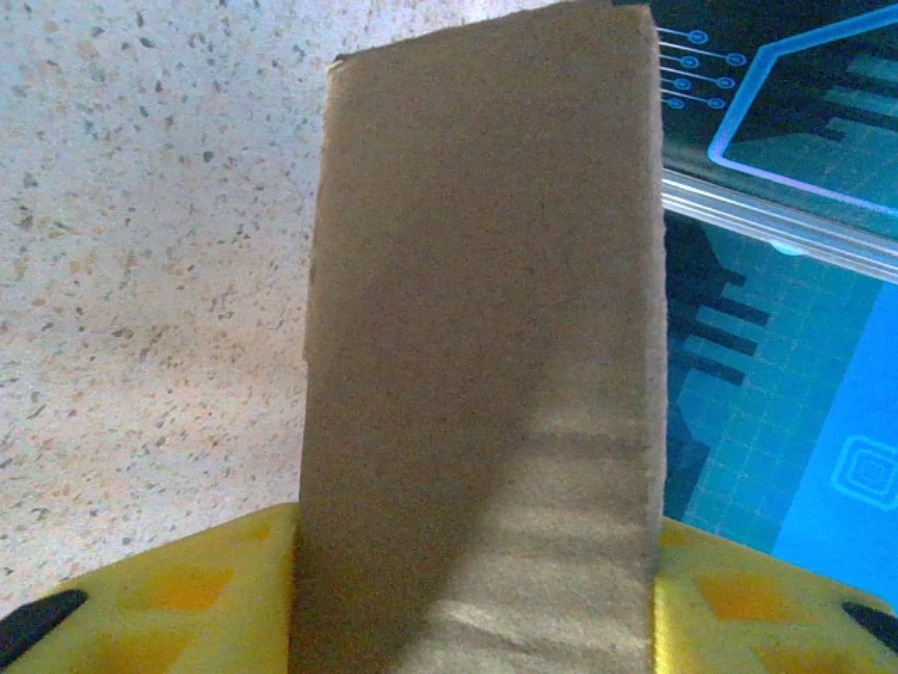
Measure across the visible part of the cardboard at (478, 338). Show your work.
True size ≈ 4.9 cm
Edge pixels: (308, 331), (664, 346)
Size in the image = √((664 - 308)² + (346 - 331)²) = 356 px
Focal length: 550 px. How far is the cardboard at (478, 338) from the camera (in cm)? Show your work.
Depth = focal length · true size / size in the image = 550 · 4.9 / 356 = 7.6 cm
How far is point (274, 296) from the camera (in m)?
0.198
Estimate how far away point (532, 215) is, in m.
0.072
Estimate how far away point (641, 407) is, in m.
0.067
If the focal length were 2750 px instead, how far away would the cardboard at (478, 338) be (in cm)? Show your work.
Depth = focal length · true size / size in the image = 2750 · 4.9 / 356 = 37.9 cm
